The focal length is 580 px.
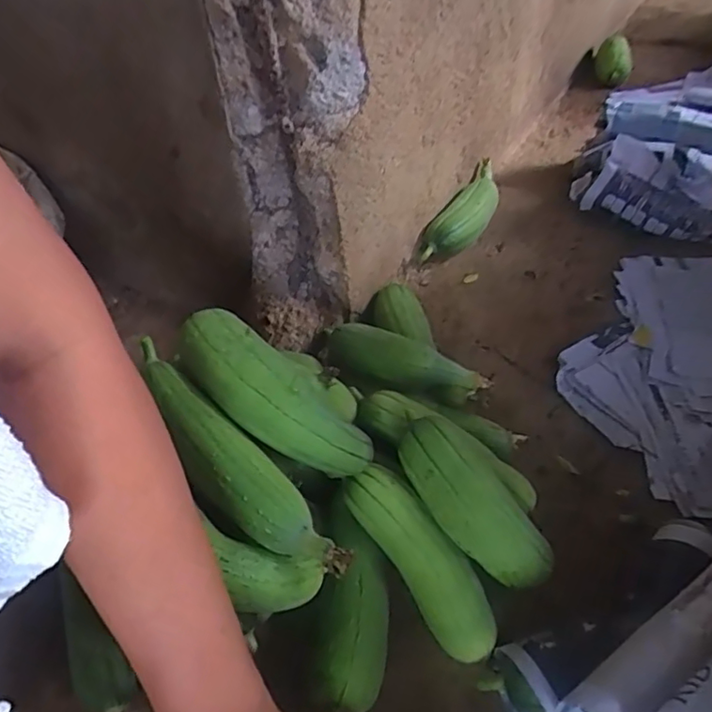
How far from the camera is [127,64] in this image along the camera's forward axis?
1.911ft

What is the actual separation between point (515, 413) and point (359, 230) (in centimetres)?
25.1

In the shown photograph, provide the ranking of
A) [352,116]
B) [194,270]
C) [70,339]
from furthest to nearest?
[194,270], [352,116], [70,339]

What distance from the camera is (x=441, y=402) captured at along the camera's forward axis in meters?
0.56

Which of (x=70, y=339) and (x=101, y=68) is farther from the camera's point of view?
(x=101, y=68)

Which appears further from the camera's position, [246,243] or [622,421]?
[246,243]

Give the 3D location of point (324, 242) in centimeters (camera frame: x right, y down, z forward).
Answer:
(-3.3, -11.7, 60.6)

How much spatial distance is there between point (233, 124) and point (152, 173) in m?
0.15

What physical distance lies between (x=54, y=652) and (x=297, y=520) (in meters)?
0.25

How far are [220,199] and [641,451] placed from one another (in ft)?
1.63

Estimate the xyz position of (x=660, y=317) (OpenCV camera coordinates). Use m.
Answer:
(0.362, -0.046, 0.694)

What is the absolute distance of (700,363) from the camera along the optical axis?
0.63 metres

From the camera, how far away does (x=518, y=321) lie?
0.71 m

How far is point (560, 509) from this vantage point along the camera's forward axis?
1.700 feet

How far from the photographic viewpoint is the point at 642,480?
0.53 metres

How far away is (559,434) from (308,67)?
419 millimetres

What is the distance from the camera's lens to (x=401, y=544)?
43.6 cm

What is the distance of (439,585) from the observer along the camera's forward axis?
422 mm

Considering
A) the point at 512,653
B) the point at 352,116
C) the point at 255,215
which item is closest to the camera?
the point at 512,653

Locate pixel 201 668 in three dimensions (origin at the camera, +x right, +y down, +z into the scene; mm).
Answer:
(-80, 162, 303)

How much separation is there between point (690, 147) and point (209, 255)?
701 millimetres

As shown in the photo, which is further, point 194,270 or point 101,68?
point 194,270

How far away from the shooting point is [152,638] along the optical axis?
298 mm
